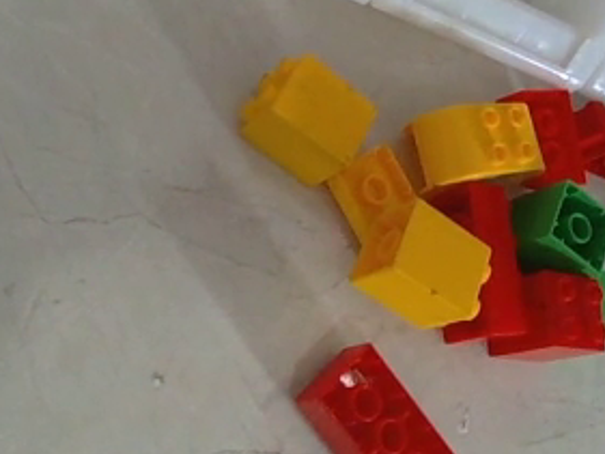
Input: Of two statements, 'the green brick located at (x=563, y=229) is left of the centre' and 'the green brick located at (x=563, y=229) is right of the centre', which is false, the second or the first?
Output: the first
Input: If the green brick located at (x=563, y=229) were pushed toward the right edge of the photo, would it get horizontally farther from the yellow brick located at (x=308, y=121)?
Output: yes
